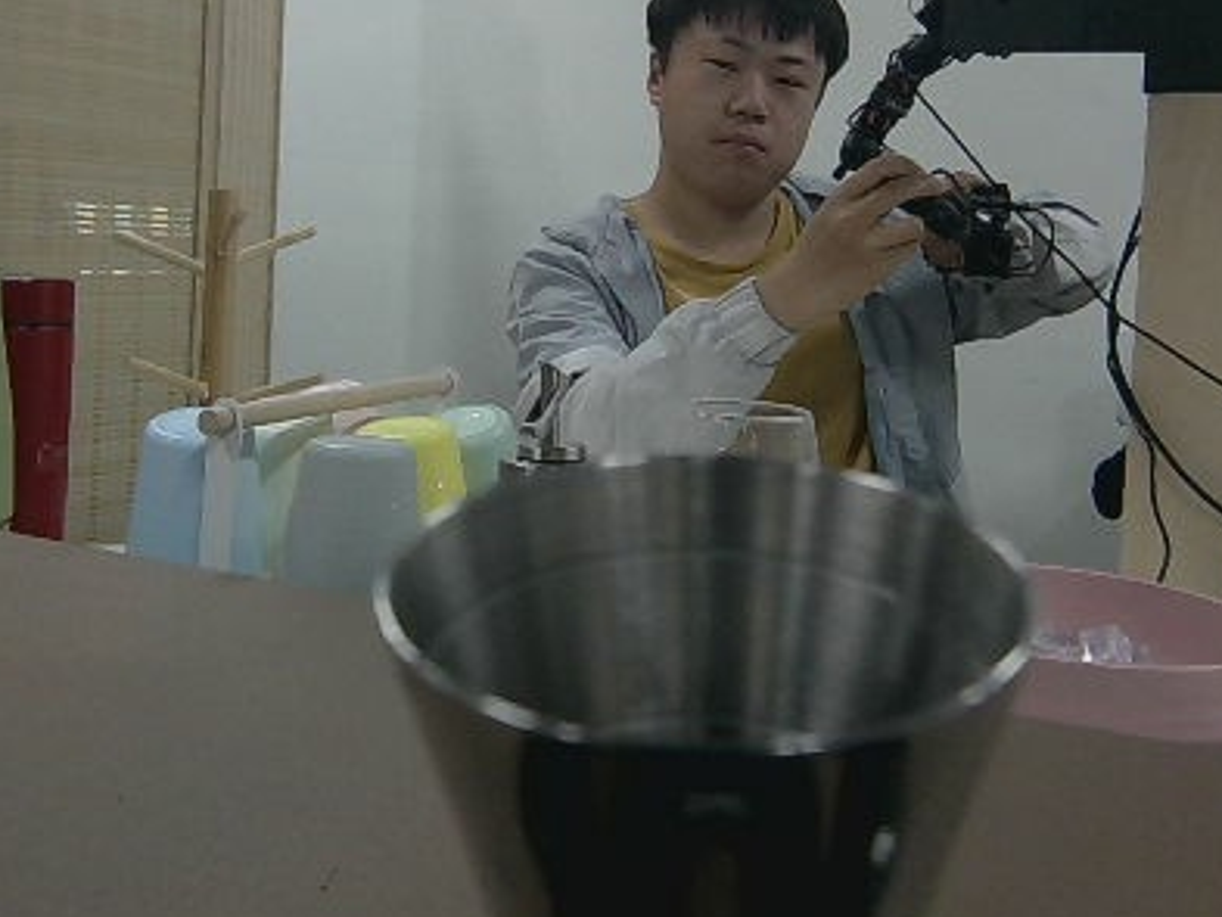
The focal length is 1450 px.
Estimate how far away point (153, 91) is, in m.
1.924
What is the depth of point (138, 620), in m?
0.594
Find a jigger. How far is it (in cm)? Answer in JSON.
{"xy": [707, 815], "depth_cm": 17.9}
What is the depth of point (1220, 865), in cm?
40.6
